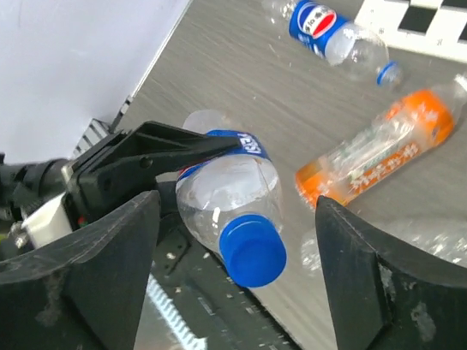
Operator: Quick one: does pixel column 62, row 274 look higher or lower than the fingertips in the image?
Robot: lower
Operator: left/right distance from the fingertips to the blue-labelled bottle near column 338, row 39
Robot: 11.8cm to the right
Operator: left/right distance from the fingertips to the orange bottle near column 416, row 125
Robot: 17.6cm to the right
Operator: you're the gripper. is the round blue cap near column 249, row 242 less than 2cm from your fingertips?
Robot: no
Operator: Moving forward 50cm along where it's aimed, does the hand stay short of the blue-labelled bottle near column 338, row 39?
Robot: no
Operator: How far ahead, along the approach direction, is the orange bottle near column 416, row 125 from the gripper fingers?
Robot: 18.1cm
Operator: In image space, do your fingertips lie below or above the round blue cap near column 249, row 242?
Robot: above
